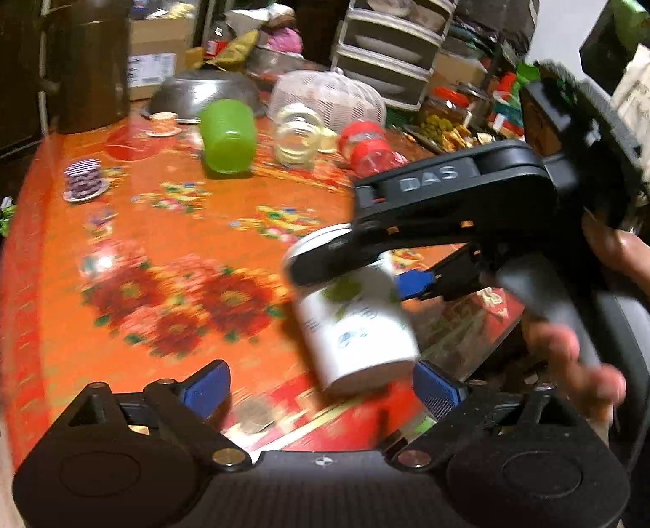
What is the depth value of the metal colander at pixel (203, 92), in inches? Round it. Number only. 17
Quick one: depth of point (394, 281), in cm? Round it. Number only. 17
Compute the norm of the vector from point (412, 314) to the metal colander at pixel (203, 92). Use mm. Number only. 473
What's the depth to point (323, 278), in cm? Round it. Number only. 15
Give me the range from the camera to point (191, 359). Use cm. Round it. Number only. 17
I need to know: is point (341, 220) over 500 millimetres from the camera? No
